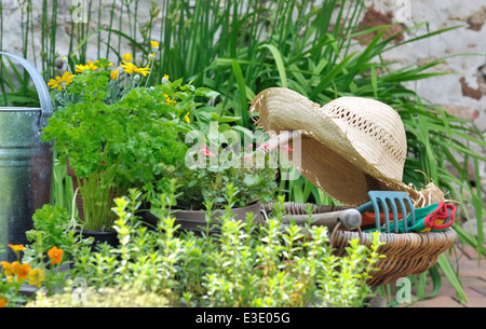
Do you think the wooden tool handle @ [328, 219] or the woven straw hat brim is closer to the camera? wooden tool handle
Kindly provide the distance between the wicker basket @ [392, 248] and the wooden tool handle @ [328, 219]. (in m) 0.13
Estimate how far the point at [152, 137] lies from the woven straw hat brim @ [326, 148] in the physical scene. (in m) 0.57
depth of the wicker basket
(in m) 1.55
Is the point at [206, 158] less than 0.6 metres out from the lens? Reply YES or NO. NO
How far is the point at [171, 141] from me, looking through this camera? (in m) 1.52
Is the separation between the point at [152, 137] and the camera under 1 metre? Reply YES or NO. NO
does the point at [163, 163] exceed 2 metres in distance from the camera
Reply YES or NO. NO
